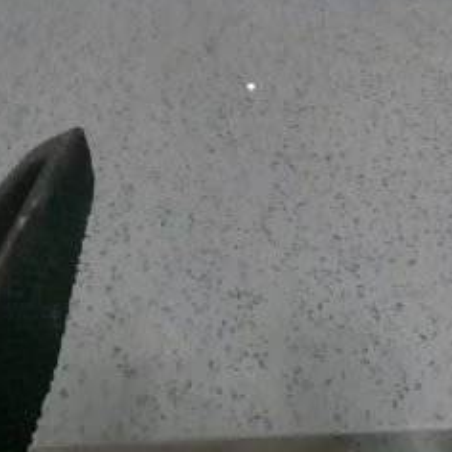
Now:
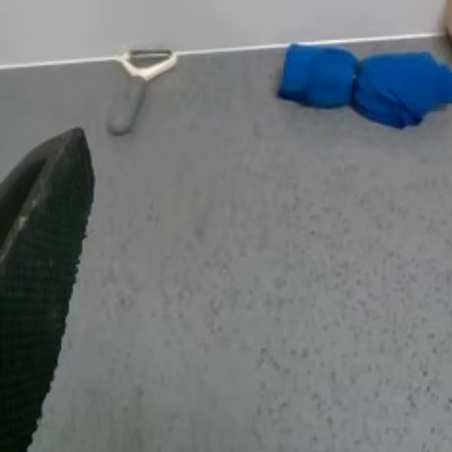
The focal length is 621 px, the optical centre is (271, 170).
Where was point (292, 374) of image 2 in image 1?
[311, 176]
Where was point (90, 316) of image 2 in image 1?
[80, 121]
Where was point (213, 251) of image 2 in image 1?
[225, 65]
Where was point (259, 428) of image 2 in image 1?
[270, 225]
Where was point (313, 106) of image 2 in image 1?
out of view
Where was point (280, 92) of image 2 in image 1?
out of view
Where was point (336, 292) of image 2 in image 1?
[366, 102]
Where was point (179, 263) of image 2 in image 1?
[184, 75]
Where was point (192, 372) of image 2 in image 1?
[193, 172]
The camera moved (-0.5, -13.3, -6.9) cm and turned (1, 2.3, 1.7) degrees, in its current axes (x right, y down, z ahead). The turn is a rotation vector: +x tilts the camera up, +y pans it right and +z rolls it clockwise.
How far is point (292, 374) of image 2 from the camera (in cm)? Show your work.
Match in image 1: (311, 176)
Lens distortion: small
Without the rotation = (311, 176) rotated by (-1, -2.3, -1.7) degrees = (286, 186)
Parallax in y = 186 - 374 = -188 px
Pixels from centre = 186 - 170 = 16 px
Depth = (focal length * move down - pixels from centre * move ahead) / parallax = (621 * (-13.3) - 16 * (-6.9)) / (-188) = (-8259.3 - (-110.4)) / (-188) = -8148.9 / (-188) = 43.3 cm
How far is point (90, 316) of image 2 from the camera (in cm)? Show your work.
Match in image 1: (80, 121)
Lens distortion: small
Without the rotation = (80, 121) rotated by (-1, -2.3, -1.7) degrees = (51, 137)
Parallax in y = 137 - 316 = -179 px
Pixels from centre = 137 - 170 = -33 px
Depth = (focal length * move down - pixels from centre * move ahead) / parallax = (621 * (-13.3) - (-33) * (-6.9)) / (-179) = (-8259.3 - 227.7) / (-179) = -8487 / (-179) = 47.4 cm
